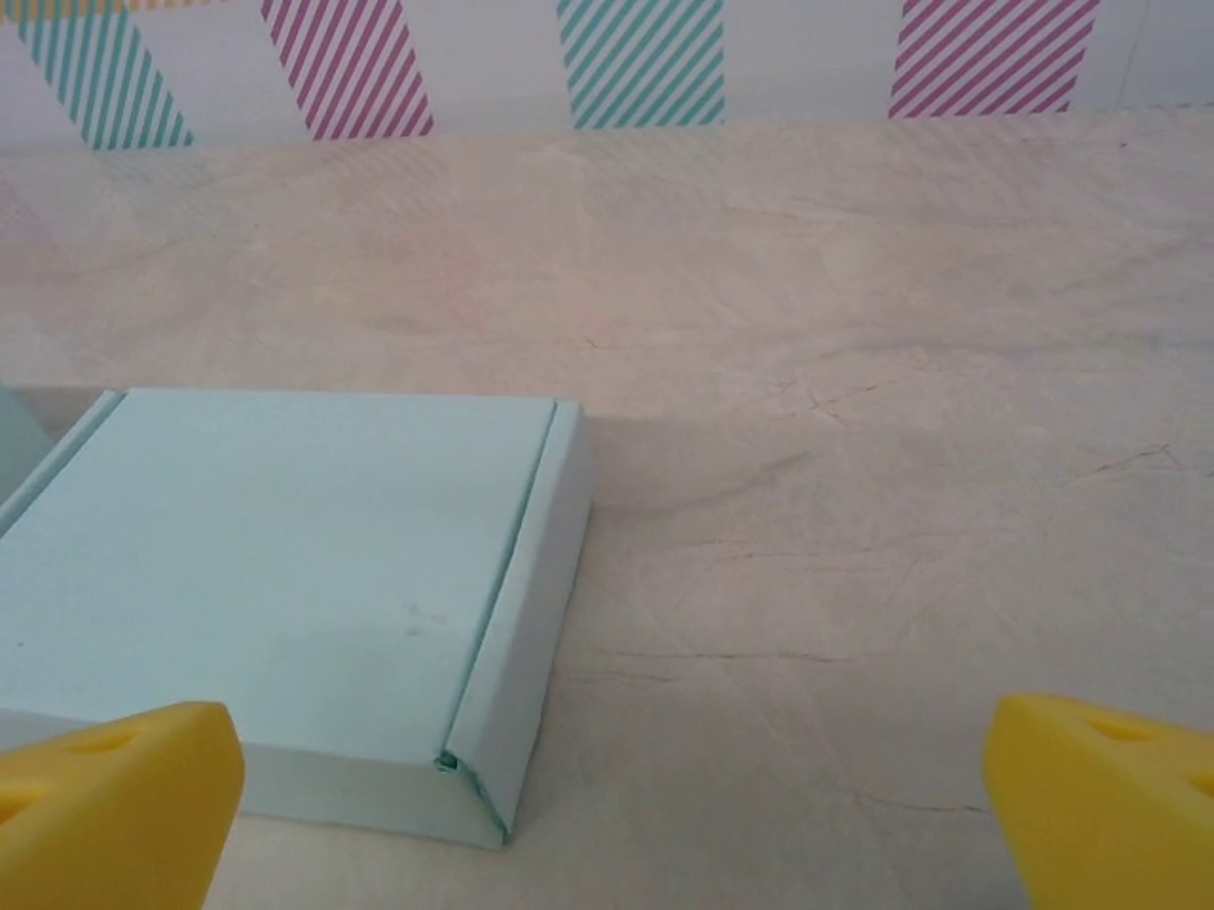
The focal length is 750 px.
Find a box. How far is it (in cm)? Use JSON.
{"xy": [338, 567], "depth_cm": 17.2}
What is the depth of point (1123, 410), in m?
0.228
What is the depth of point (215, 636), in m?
0.163
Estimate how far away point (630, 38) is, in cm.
39.6
